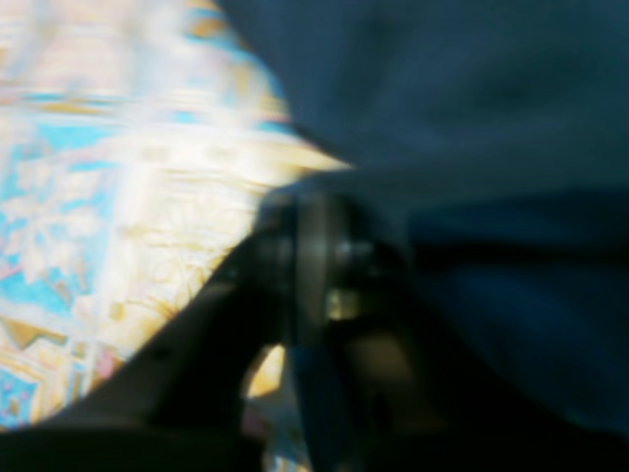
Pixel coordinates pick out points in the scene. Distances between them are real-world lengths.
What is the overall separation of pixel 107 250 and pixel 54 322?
0.043 m

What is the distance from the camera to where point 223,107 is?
0.429 feet

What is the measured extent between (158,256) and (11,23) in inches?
6.05

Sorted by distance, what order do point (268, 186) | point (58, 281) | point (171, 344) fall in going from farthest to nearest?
point (58, 281) → point (268, 186) → point (171, 344)

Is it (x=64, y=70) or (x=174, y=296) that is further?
(x=64, y=70)

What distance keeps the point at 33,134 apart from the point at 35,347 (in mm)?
99

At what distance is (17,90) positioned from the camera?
0.172 m

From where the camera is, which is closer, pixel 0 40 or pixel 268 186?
pixel 268 186

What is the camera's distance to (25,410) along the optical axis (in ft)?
0.513

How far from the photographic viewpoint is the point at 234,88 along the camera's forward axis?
0.130 metres

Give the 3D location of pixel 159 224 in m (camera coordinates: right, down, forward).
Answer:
(-0.060, -0.004, 0.137)

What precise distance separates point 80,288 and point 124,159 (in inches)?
2.27

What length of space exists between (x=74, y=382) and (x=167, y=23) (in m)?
0.152

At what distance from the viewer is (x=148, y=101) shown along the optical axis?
142 mm

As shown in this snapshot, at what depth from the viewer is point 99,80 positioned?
0.500 feet

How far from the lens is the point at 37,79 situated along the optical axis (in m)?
0.167

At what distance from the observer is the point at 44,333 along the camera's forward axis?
0.509 ft

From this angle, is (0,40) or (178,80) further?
(0,40)

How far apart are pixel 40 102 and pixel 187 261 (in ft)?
0.370

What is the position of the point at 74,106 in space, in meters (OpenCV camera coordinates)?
(-0.107, -0.058, 0.157)

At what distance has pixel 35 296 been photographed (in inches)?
6.24

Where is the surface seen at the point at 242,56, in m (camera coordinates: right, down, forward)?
(-0.026, -0.065, 0.129)

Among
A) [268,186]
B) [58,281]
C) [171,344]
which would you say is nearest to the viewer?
[171,344]
